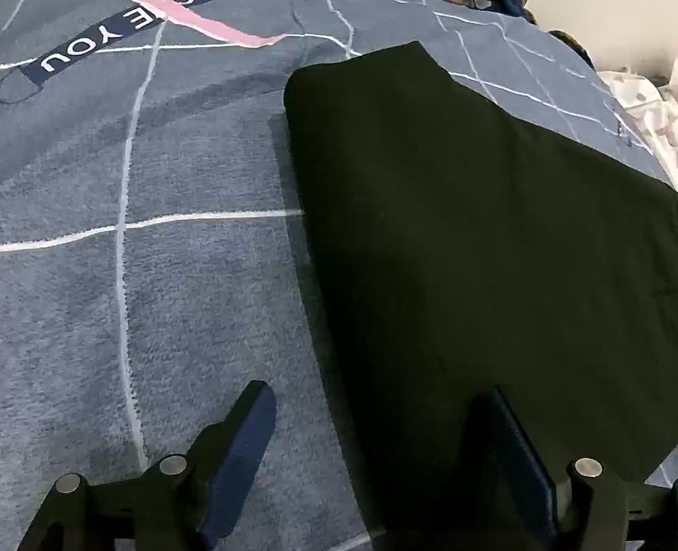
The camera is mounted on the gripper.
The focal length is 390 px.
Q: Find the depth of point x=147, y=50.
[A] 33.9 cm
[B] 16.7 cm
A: [B]
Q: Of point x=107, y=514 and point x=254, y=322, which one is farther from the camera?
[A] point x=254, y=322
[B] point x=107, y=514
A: [A]
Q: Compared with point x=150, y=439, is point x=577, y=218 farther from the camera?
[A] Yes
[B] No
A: [A]
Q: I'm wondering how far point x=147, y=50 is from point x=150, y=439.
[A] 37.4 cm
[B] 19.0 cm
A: [B]
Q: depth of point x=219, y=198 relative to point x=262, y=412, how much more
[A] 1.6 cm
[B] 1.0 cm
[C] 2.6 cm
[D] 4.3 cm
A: [D]
